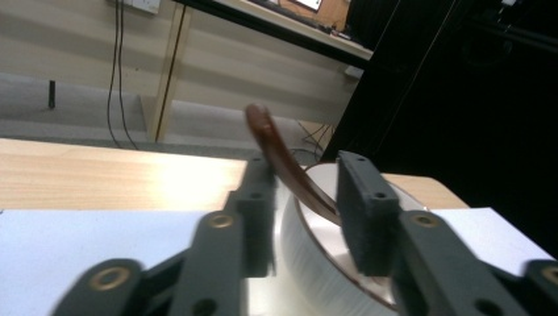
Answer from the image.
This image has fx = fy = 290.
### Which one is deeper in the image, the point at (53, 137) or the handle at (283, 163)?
the point at (53, 137)

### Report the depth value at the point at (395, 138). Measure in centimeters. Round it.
approximately 143 cm

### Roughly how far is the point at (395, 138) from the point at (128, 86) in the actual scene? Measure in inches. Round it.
approximately 49 in

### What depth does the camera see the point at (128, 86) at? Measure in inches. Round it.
approximately 47 in

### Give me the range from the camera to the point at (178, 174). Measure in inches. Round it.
approximately 11 in

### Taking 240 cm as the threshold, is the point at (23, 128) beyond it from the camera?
no

